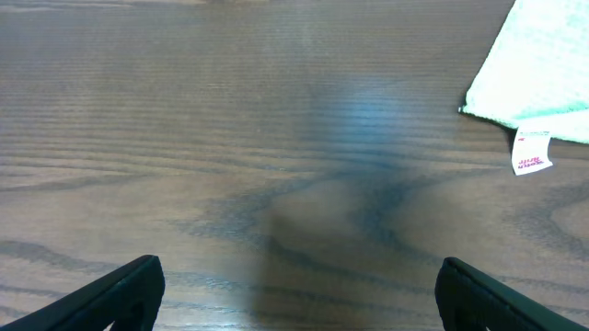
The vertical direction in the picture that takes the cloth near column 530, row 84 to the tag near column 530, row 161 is down.
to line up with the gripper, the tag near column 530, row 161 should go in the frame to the left.
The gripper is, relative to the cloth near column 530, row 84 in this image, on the left.
